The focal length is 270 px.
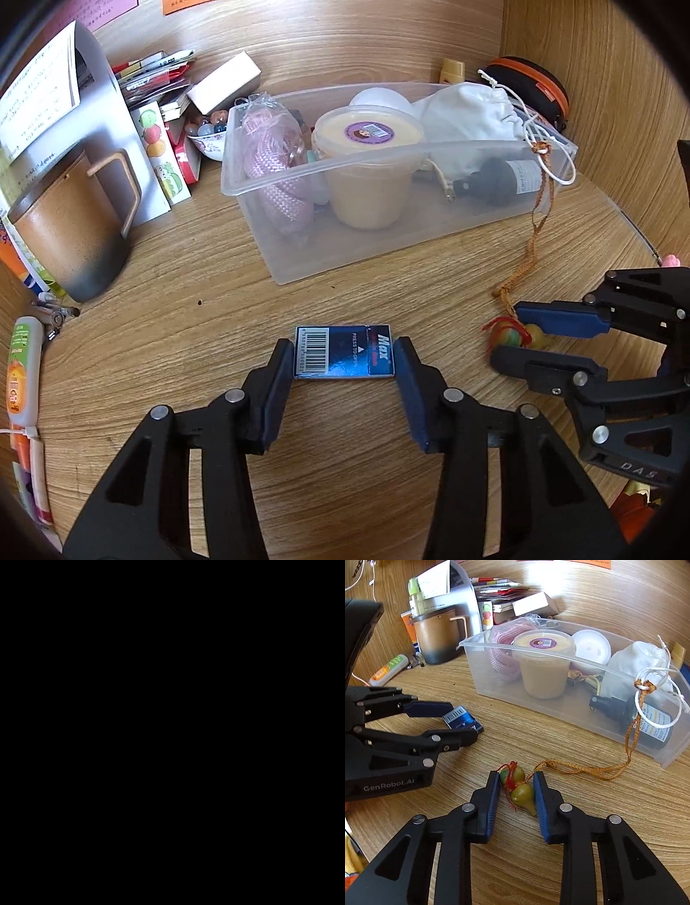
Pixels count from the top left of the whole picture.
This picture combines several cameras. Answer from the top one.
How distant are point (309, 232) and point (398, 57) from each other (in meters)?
0.350

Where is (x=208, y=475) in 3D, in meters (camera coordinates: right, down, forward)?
(-0.032, 0.047, 0.044)

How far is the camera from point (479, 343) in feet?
0.420

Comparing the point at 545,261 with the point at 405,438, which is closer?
the point at 405,438

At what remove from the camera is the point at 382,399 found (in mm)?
114

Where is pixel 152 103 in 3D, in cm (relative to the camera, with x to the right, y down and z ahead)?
(-16.4, -14.9, 14.3)

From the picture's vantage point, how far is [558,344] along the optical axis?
0.120m

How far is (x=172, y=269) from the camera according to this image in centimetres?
16.8

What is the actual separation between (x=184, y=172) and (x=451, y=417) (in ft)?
0.900

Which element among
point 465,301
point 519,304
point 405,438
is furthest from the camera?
point 465,301

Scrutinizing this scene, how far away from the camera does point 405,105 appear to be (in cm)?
19.6

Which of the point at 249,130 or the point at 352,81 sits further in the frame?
the point at 352,81

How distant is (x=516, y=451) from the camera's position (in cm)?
5.2

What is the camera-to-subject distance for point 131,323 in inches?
5.48

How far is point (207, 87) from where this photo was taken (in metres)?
0.182

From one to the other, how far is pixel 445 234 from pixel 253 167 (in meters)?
0.134

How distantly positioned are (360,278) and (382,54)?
1.115ft
